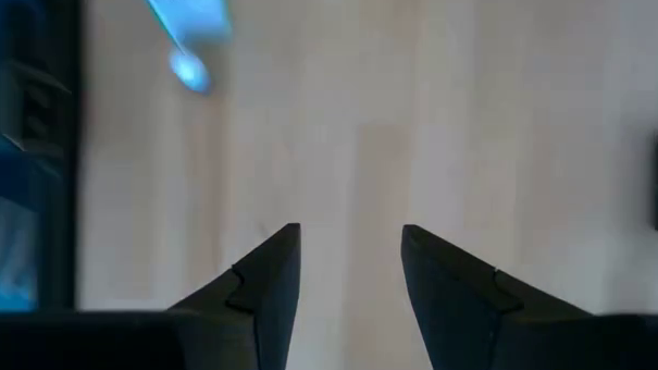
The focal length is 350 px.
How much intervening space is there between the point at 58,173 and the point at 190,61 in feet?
0.400

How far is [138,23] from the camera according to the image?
9.38 inches

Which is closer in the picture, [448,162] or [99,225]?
[99,225]

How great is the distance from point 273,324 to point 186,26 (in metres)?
0.200

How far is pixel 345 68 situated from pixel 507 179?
15.9 cm

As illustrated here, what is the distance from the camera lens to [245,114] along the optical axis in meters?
0.253

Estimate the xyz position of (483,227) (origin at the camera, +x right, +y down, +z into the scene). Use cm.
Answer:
(12.5, 3.5, 28.9)

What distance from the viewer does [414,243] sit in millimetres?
93

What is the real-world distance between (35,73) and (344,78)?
19.1cm

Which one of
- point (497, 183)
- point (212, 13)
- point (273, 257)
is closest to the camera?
point (273, 257)

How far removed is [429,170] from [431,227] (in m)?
0.046

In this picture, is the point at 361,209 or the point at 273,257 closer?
the point at 273,257

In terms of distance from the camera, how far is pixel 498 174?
289 millimetres

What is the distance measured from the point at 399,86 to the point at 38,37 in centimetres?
24.0

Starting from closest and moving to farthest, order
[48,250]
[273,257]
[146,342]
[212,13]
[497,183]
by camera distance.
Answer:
[146,342] < [273,257] < [212,13] < [48,250] < [497,183]

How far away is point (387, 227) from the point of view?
276 millimetres

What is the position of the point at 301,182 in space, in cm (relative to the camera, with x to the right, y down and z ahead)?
(-2.0, -0.2, 26.3)

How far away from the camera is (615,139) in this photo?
11.99 inches

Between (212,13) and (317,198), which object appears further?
(317,198)

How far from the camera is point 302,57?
0.257 meters

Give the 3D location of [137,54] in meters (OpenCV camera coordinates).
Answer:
(-0.133, -0.090, 0.239)

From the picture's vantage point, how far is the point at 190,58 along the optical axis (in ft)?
0.676

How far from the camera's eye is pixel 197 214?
9.94 inches
